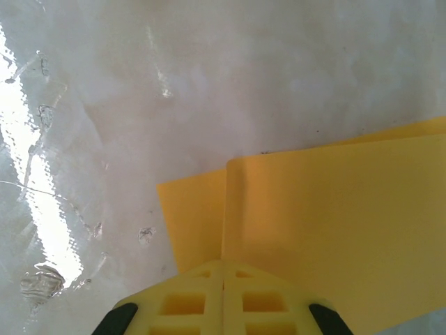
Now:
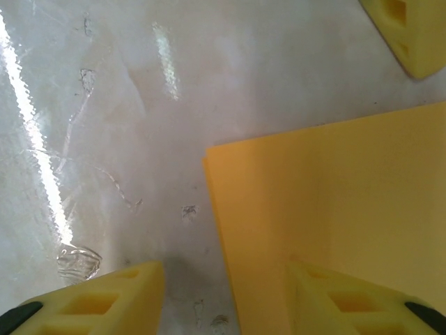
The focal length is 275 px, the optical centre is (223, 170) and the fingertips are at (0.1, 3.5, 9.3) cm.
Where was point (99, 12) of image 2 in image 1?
[55, 53]
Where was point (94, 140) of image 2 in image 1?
[53, 170]
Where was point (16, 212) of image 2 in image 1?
out of view
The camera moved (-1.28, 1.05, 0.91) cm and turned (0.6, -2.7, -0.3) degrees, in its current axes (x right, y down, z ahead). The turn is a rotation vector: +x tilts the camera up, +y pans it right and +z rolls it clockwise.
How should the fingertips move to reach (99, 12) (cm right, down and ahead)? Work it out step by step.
Match in image 1: (55, 53)
Lens distortion: small
With the camera's turn undone = (55, 53) rotated by (-0.6, 2.7, 0.3) degrees = (74, 59)
Disparity in y = 59 - 12 = 47 px
Pixels from centre = 59 - 170 = -111 px
Depth = (focal length · move down - pixels from centre · move ahead) / disparity = (275 · 1.05 - (-111) · 0.91) / 47 = (288.75 - (-101.01)) / 47 = 389.76 / 47 = 8.3 cm
Right of the camera = (x - centre x) · depth / focal length = (99 - 223) · 8.3 / 275 = -3.7 cm
Down from the camera = (y - centre y) · depth / focal length = (12 - 170) · 8.3 / 275 = -4.8 cm
From the fingertips = (right, down, depth) - fingertips = (-3.7, -4.8, 8.3) - (0.1, 3.5, 9.3) = (-3.8, -8.3, -1.0) cm
Would closing now pinch that exact spot? no
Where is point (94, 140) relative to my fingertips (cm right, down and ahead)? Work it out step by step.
Match in image 1: (53, 170)
Lens distortion: small
With the camera's turn undone = (53, 170) rotated by (-0.6, 2.7, 0.3) degrees = (70, 172)
Disparity in y = 172 - 140 = 32 px
Pixels from centre = 172 - 170 = 2 px
Depth = (focal length · move down - pixels from centre · move ahead) / disparity = (275 · 1.05 - 2 · 0.91) / 32 = (288.75 - 1.82) / 32 = 286.93 / 32 = 9.0 cm
Right of the camera = (x - centre x) · depth / focal length = (94 - 223) · 9.0 / 275 = -4.2 cm
Down from the camera = (y - centre y) · depth / focal length = (140 - 170) · 9.0 / 275 = -1.0 cm
From the fingertips = (right, down, depth) - fingertips = (-4.2, -1.0, 9.0) - (0.1, 3.5, 9.3) = (-4.3, -4.5, -0.3) cm
Would closing now pinch that exact spot? no
